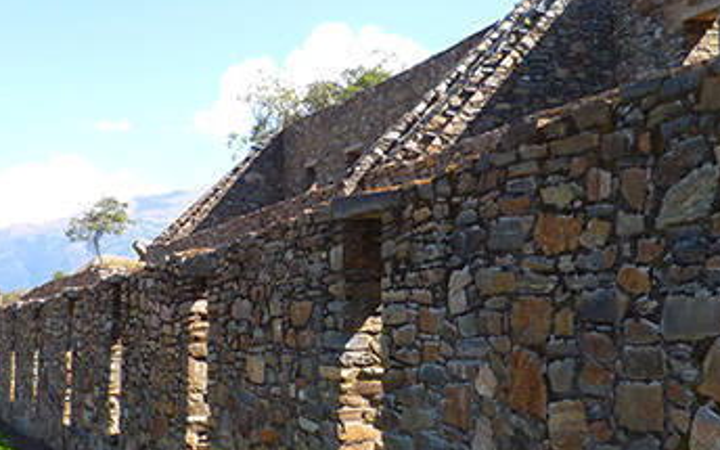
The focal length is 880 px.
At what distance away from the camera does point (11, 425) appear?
18.6 m

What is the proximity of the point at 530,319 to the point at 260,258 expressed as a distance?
3.84 metres

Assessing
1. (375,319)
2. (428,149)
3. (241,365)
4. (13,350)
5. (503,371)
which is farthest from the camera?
(13,350)

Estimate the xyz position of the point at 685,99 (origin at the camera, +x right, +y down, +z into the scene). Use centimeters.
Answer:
(136, -51, 391)

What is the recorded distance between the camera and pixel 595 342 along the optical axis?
13.9 ft

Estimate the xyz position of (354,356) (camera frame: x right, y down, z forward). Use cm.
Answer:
(-5, 101, 660)

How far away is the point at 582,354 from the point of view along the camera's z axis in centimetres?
431

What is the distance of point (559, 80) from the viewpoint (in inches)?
567

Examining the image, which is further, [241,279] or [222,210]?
[222,210]

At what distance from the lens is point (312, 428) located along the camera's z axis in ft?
22.6

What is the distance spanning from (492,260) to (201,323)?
5.08 m

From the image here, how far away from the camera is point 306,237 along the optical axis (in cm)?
721

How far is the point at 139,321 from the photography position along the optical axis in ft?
35.6

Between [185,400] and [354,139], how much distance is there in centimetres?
1246

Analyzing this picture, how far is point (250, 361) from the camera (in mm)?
8011

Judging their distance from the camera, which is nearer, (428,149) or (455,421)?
(455,421)

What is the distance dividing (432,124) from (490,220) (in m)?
8.85

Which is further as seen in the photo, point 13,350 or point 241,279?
point 13,350

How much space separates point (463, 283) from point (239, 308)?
11.9ft

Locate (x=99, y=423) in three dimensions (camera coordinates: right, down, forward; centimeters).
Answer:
(-373, 284, 1212)

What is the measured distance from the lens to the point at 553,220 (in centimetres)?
457

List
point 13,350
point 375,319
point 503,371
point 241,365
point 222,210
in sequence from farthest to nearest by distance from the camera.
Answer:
1. point 222,210
2. point 13,350
3. point 241,365
4. point 375,319
5. point 503,371

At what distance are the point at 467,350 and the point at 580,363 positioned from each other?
3.21 feet
